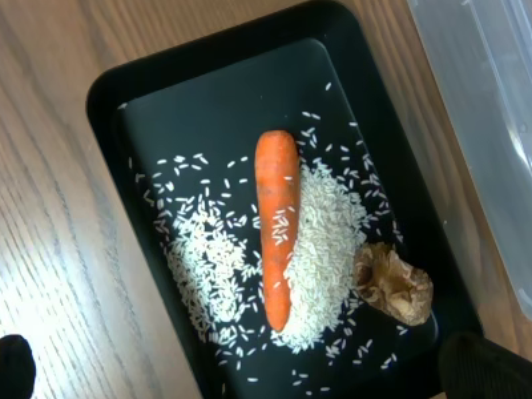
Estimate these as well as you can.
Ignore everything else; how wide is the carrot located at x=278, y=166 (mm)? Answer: About 24 millimetres.
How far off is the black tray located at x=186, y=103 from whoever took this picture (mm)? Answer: About 308 millimetres.
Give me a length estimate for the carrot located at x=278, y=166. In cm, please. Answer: About 13.3 centimetres.
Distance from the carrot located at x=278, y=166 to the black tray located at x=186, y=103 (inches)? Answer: About 3.2 inches.
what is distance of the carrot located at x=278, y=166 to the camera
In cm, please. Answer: About 29.0 centimetres.
